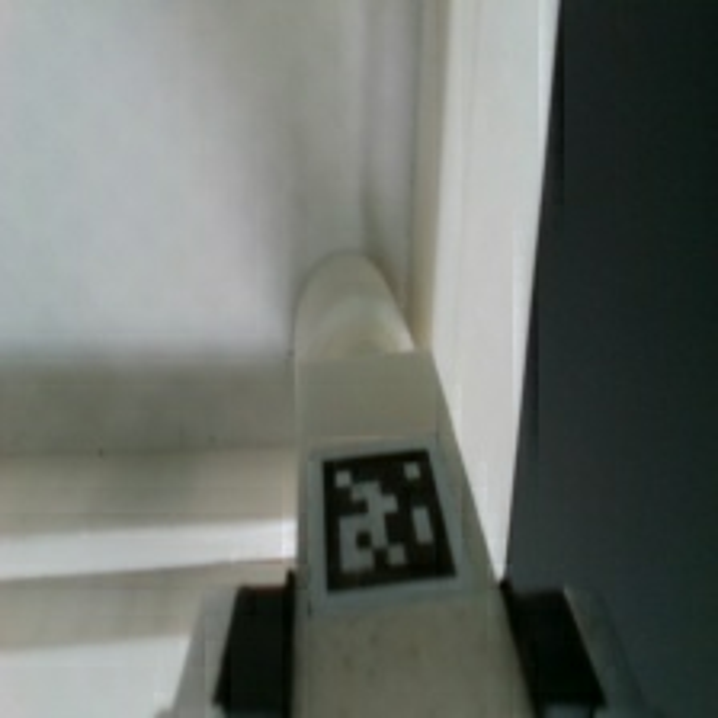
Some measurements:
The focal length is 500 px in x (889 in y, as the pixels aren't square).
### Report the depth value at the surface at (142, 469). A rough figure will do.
Roughly 148 mm.

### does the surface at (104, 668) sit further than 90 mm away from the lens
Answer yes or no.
yes

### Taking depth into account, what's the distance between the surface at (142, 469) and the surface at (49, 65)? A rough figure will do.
Around 65 mm, point to point.

